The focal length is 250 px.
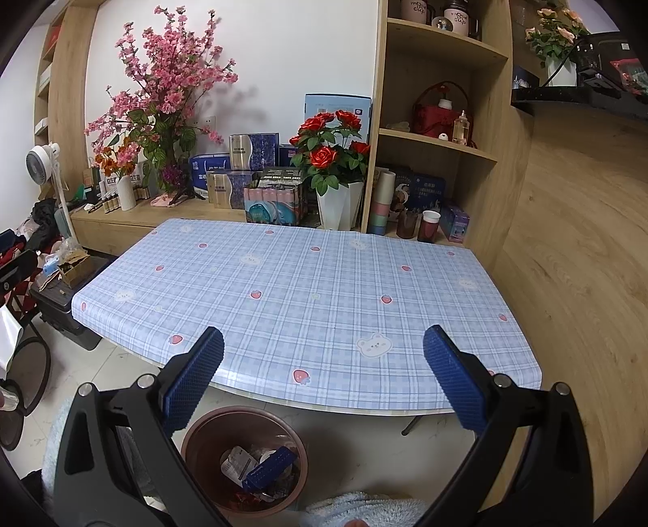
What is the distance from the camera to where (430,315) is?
521mm

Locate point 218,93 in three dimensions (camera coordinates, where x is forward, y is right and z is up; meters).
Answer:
(0.966, -0.529, 0.833)

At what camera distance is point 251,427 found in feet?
1.637

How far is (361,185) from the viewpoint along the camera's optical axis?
819mm

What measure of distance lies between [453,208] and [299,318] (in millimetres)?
780

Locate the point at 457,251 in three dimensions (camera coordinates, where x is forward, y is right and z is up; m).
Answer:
(0.796, 0.474, 0.029)

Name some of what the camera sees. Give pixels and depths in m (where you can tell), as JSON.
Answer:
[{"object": "blue coffee packet", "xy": [269, 465], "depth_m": 0.369}, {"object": "brown trash bin", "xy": [211, 437], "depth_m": 0.438}, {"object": "low wooden counter", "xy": [134, 221], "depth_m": 0.968}, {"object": "table", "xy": [307, 283], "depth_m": 0.600}, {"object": "fan", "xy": [41, 161]}]

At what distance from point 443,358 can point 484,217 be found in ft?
2.767

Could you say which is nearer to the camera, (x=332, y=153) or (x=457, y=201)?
(x=332, y=153)

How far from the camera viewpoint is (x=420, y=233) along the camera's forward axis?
87.2cm

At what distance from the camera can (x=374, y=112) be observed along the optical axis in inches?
25.48

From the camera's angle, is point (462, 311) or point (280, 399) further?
point (462, 311)

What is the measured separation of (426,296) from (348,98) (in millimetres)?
804

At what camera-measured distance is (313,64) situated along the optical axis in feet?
2.813

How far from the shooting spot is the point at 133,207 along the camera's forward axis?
3.625 ft

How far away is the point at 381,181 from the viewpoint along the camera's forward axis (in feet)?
2.573

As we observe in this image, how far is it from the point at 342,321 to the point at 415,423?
511 millimetres

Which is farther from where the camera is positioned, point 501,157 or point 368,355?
point 501,157
